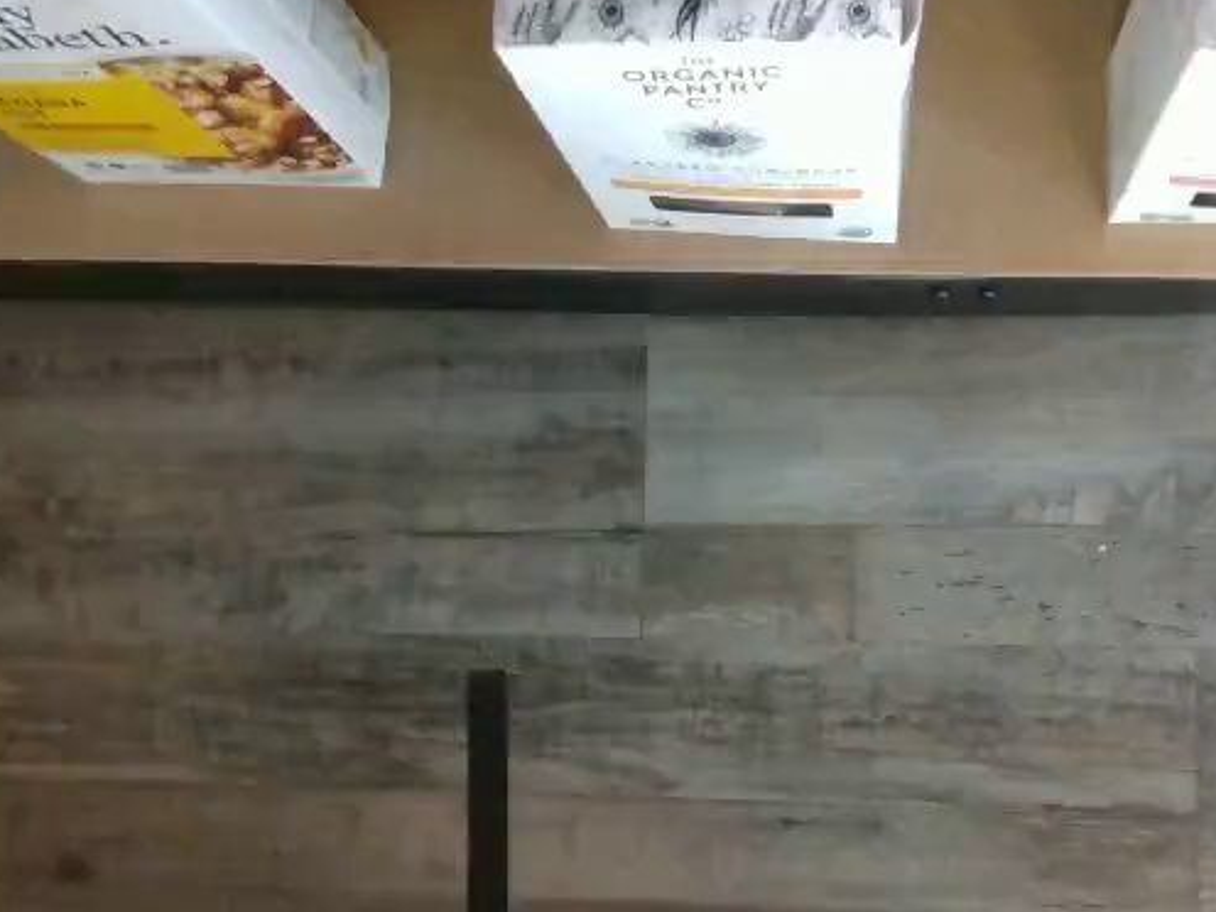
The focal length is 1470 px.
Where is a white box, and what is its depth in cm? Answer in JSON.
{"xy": [709, 109], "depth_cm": 46.9}
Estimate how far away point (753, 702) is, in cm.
66.9
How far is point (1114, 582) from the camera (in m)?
0.655
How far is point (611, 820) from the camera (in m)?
0.672
